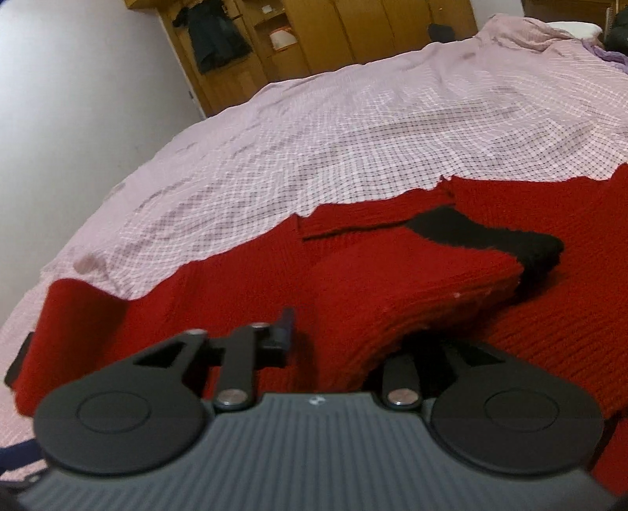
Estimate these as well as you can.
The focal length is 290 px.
delta depth the spot at pixel x=232, y=91 vs the spot at pixel x=108, y=48?
Answer: around 1.20 metres
How far from the camera would you say the spot at pixel x=329, y=10 is?
Answer: around 1.80 metres
So how far away from us is the spot at pixel x=336, y=158 in this picture?
Answer: around 0.31 metres
Estimate how far from the lens the spot at pixel x=240, y=23 is.
Answer: around 2.31 metres
What's the camera depth reading for the spot at pixel x=279, y=35?
Answer: around 2.10 metres
Camera distance of the spot at pixel x=380, y=28?
Answer: around 1.85 metres
Estimate the real-world distance between the spot at pixel x=336, y=158 and the spot at pixel x=380, y=28.
Answer: around 2.31 metres
